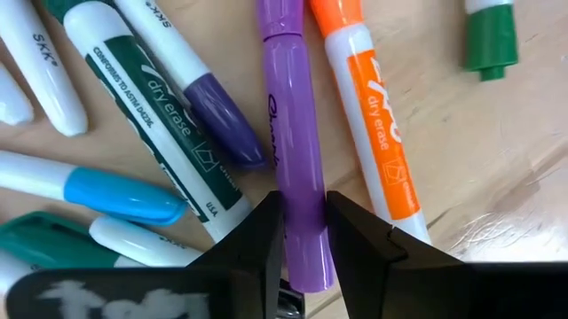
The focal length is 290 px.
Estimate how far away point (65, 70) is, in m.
0.092
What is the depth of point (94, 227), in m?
0.096
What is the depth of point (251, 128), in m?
0.101
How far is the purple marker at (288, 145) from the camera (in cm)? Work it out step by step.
True size ≈ 1.6 cm
Edge pixels: (272, 148), (319, 142)
Apparent size = √((319 - 272)² + (148 - 142)²) = 47 px
Distance from the camera = focal length · true size / apparent size = 290 · 1.6 / 47 = 9.9 cm
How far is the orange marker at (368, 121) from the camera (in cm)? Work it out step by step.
True size ≈ 1.5 cm
Edge pixels: (350, 128), (392, 114)
Apparent size = √((392 - 350)² + (128 - 114)²) = 44 px
Distance from the camera = focal length · true size / apparent size = 290 · 1.5 / 44 = 9.9 cm
